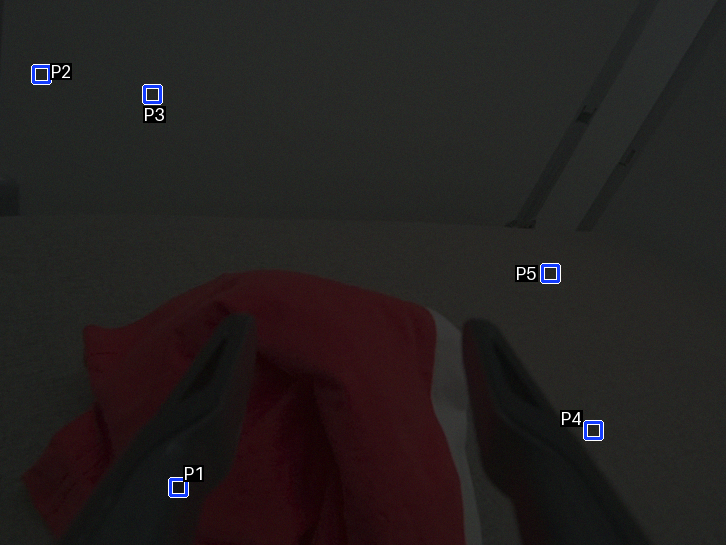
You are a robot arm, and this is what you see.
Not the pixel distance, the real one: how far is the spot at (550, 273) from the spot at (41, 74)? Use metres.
0.558 m
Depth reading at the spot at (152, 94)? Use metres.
0.624 m
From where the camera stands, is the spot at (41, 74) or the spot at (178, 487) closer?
the spot at (178, 487)
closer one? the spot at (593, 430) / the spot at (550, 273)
the spot at (593, 430)
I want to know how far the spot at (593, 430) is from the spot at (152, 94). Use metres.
0.582 m
